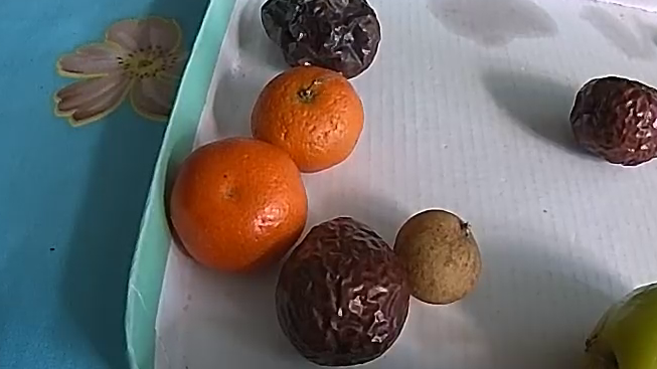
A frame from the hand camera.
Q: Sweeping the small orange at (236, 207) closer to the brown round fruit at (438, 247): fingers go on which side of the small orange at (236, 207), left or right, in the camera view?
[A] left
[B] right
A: [A]
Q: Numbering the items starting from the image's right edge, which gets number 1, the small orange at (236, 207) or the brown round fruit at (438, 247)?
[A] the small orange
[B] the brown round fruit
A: [B]
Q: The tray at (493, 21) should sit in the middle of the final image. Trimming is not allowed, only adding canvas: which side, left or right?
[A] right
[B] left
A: [A]
